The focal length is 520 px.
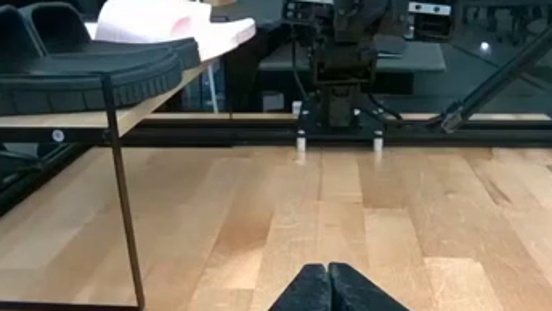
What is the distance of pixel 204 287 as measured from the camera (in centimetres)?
41.4

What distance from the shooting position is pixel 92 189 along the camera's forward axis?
614 mm

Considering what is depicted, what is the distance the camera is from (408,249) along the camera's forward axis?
46.2 cm

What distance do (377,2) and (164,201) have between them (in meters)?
0.30

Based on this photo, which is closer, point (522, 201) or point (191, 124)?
point (522, 201)

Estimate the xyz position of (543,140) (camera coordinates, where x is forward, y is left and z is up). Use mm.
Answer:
(721, -371, 21)

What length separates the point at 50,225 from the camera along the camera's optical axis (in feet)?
1.73

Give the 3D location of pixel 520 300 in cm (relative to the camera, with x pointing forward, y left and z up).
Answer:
(38.3, -18.5, -11.0)

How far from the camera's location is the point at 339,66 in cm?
69.8

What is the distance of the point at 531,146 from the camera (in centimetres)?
72.0

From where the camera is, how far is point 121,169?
34.2 centimetres

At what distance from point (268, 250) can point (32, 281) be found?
0.663ft

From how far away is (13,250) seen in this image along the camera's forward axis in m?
0.48

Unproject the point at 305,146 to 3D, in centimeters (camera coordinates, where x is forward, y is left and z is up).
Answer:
(74.1, -4.2, 1.1)

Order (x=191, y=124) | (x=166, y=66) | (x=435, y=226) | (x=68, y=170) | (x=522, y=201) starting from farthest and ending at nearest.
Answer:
(x=191, y=124) > (x=68, y=170) > (x=522, y=201) > (x=435, y=226) > (x=166, y=66)

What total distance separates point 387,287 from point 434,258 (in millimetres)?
66

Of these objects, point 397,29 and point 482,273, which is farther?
point 397,29

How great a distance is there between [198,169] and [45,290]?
0.934ft

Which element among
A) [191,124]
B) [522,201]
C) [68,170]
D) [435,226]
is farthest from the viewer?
[191,124]

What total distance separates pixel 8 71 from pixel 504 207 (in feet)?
1.56

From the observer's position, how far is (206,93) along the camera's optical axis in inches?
42.89

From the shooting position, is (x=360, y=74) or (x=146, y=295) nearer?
(x=146, y=295)

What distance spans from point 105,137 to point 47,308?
6.10 inches
